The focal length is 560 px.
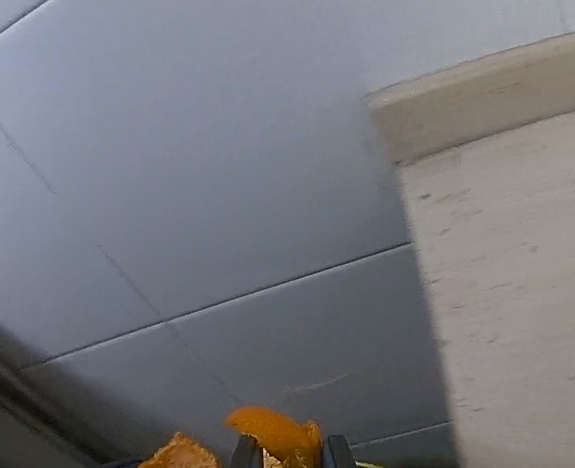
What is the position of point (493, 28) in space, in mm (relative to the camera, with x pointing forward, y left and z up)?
(282, -109, 114)

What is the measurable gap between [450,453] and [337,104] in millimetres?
415

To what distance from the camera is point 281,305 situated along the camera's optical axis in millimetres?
417

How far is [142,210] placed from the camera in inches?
14.11

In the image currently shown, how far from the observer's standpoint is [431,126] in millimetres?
305

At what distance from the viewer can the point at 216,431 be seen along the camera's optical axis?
0.528 meters

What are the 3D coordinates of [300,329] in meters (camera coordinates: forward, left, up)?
(0.432, -0.010, -0.072)

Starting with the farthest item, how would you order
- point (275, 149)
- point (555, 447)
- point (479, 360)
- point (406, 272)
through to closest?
1. point (406, 272)
2. point (275, 149)
3. point (479, 360)
4. point (555, 447)

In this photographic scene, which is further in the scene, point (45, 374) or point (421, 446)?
point (421, 446)

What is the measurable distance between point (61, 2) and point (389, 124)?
188 mm

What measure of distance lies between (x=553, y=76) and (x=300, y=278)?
21.6 cm

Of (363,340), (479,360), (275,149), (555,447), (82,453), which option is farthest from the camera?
(82,453)

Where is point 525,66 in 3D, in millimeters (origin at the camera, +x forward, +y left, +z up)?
(282, -127, 94)

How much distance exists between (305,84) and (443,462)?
1.481ft

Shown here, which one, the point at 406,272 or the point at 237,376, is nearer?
the point at 406,272

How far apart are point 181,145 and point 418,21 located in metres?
0.151

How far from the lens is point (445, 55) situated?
0.964ft

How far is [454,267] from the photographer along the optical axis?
24.8 cm

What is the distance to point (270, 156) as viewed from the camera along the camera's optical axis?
1.104 feet

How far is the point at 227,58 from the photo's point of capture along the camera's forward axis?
29.5 centimetres

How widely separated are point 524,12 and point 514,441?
0.222 meters

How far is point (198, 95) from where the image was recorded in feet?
1.012

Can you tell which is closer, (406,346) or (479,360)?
(479,360)
